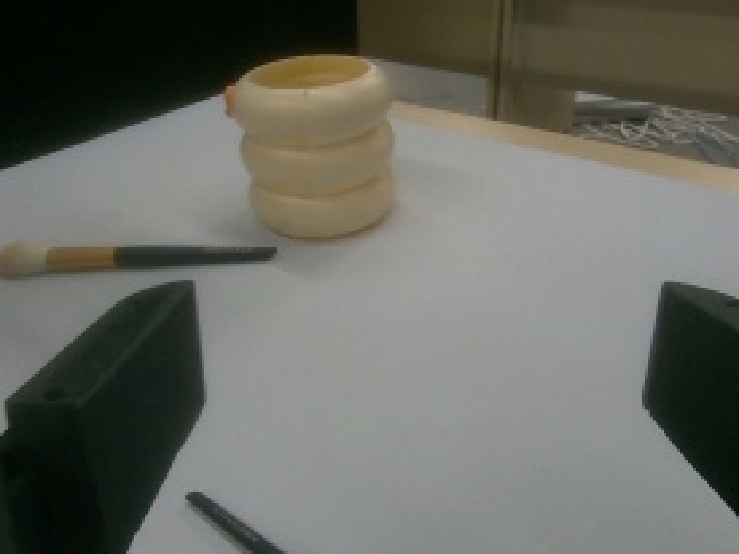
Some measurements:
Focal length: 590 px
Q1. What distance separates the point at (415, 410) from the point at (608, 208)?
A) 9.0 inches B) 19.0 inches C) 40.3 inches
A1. A

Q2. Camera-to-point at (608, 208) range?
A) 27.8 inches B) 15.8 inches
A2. B

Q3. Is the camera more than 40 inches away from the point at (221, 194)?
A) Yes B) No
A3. B

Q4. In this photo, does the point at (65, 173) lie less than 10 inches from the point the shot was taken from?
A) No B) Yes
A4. A

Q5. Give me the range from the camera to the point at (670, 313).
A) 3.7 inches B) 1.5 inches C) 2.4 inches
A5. A

